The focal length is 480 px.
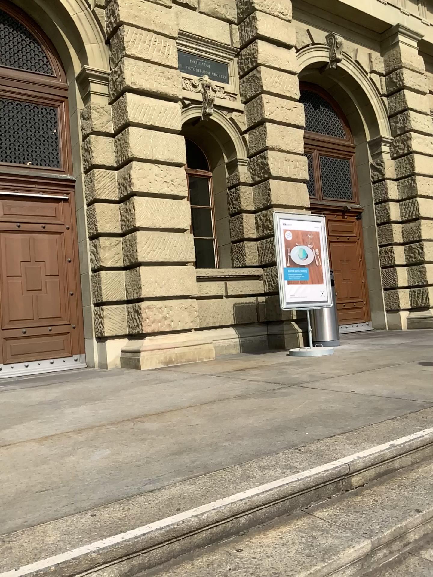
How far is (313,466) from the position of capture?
2076mm

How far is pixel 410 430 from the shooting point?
2.44 meters

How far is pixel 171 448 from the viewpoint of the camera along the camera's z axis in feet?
8.16

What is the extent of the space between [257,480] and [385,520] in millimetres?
509

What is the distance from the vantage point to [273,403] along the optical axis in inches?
135

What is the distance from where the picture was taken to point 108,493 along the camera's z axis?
76.1 inches

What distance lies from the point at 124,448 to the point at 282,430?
0.87 metres

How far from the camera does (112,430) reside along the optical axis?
2.99m

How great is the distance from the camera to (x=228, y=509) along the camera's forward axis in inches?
68.5

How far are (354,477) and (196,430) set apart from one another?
0.98m

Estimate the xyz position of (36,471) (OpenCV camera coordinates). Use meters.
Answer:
(-0.86, 0.90, 2.30)

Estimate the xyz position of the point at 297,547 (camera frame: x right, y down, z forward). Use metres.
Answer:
(0.29, 0.93, 1.69)

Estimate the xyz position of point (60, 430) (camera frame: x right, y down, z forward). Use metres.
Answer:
(-1.01, 0.97, 3.15)

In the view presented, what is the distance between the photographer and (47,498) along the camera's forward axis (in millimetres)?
1933

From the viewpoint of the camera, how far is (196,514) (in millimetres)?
1688
